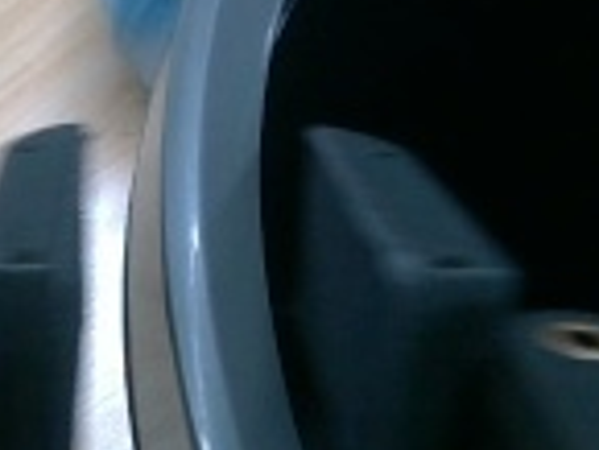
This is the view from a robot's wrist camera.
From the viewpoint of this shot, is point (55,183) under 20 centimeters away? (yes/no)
Yes
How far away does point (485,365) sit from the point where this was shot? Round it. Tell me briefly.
Estimated at 8 centimeters.
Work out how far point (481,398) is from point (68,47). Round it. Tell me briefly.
Straight line: 38 centimeters.
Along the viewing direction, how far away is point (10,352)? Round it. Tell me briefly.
Around 8 centimeters.
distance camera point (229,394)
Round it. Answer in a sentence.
That's 8 centimeters.
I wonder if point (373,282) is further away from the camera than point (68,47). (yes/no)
No
